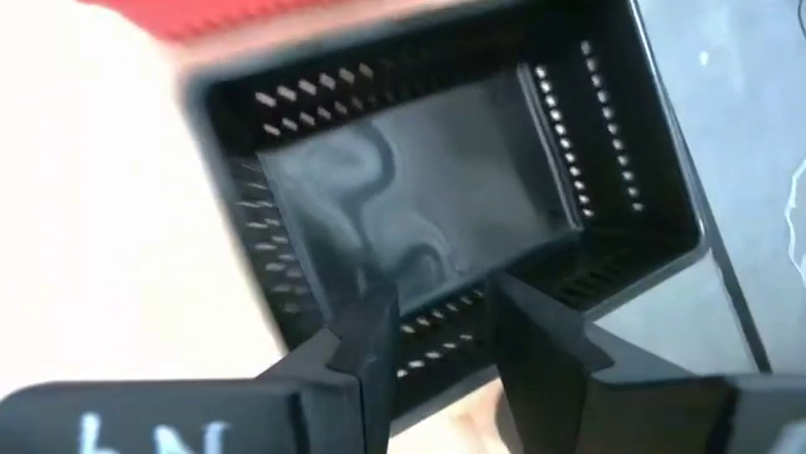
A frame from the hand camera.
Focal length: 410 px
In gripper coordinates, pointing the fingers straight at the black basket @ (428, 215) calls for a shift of 1.2 cm to the right and 4.7 cm down.
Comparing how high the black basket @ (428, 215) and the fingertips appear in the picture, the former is higher.
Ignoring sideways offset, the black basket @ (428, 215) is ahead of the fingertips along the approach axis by 20.7 cm.
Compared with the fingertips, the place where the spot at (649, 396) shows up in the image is lower.
